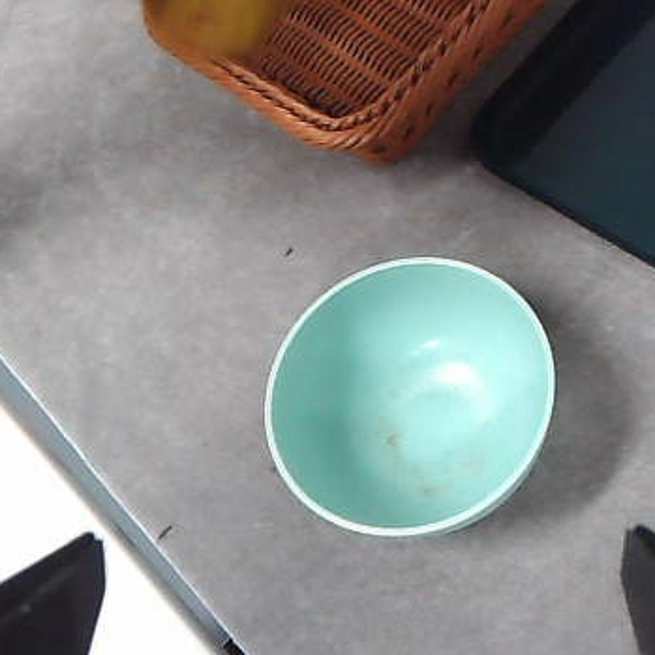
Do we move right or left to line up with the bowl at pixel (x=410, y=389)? right
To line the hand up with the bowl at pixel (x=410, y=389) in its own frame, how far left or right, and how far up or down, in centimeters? right 2.1 and down 8.6
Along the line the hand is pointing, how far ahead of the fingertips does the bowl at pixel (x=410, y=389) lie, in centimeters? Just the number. 25.8
